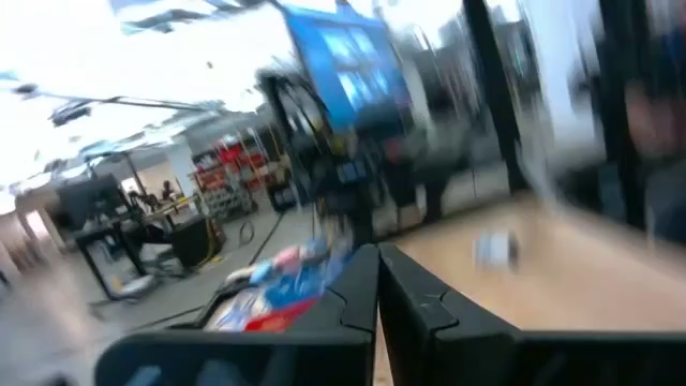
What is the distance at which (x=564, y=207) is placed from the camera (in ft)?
2.132

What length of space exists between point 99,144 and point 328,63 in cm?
379.8

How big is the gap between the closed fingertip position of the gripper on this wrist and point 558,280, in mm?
451

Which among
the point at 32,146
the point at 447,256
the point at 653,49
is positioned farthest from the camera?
the point at 32,146

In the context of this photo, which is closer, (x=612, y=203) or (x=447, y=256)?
(x=447, y=256)

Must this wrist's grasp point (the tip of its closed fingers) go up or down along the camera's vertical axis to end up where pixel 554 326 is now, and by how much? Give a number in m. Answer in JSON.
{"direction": "down", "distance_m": 0.126}

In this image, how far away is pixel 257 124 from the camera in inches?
161.90

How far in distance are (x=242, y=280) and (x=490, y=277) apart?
1.864ft

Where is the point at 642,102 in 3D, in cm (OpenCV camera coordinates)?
(61.5, -19.5, 71.2)

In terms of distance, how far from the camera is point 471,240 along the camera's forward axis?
663 millimetres

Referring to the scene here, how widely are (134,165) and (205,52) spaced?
4.955 feet

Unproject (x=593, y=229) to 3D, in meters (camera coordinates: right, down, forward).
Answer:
(0.393, 0.053, 0.546)

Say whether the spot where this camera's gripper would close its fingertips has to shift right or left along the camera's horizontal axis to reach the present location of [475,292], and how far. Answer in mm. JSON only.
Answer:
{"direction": "right", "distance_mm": 176}

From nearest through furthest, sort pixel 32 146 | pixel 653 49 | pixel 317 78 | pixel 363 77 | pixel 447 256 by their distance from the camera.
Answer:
pixel 447 256 < pixel 653 49 < pixel 317 78 < pixel 363 77 < pixel 32 146

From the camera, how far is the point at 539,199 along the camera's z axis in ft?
2.314

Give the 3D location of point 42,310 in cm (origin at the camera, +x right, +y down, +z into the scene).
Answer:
(-355.4, 133.4, 401.9)

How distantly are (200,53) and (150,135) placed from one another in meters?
1.090

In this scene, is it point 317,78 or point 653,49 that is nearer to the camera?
point 653,49

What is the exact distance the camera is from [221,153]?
13.584 ft

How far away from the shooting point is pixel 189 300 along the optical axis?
10.647ft

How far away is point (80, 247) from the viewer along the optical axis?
11.055 ft

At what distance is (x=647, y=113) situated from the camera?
2.338 feet

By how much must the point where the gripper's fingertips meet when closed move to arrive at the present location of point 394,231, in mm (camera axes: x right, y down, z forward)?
(101, 60, 685)

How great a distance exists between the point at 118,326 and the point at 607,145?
3897 mm

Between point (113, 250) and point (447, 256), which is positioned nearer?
point (447, 256)

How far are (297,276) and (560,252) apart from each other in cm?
42.5

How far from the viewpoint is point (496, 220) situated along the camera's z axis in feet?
2.324
